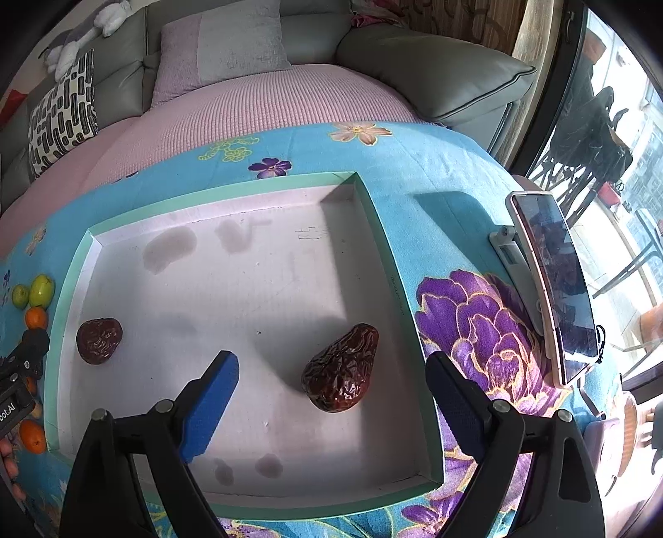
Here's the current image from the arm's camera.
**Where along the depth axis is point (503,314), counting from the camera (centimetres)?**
15.8cm

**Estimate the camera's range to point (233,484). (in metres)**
0.109m

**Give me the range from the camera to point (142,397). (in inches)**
5.1in

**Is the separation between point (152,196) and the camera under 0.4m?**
Yes

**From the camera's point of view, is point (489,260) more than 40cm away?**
No

